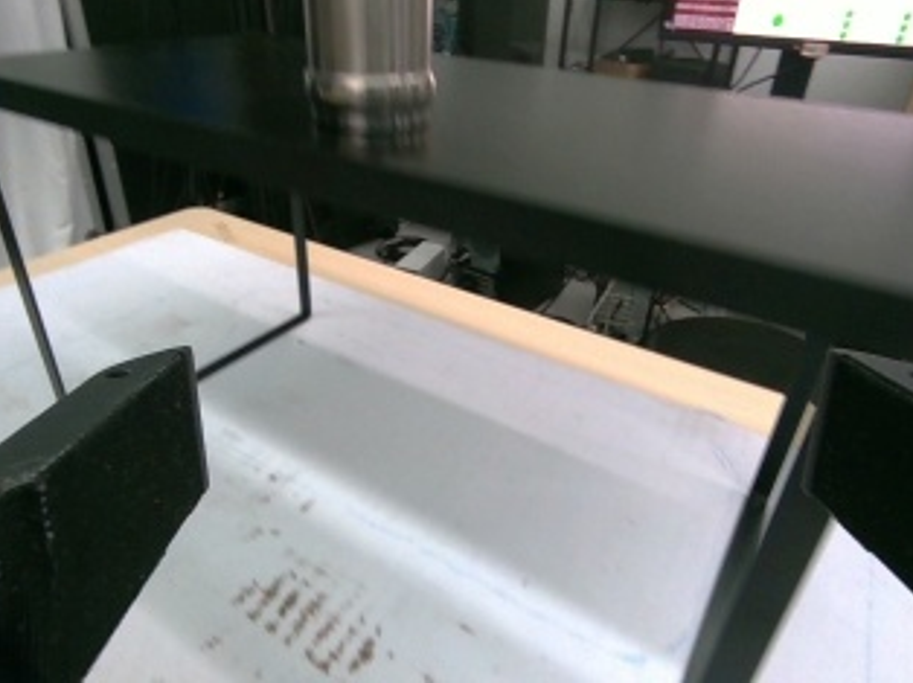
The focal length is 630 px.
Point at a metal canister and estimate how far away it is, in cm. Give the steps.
Position in the image: (370, 79)
Edge pixels: (308, 62), (427, 58)
Span in the image = sqrt((427 - 308)^2 + (62 - 58)^2) = 119 px
Actual span ≈ 3.7 cm
Depth = focal length * actual span / span in the image = 630 * 3.7 / 119 = 19.6 cm
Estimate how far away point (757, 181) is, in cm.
16.7
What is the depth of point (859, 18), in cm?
128.0
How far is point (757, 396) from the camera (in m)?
0.475
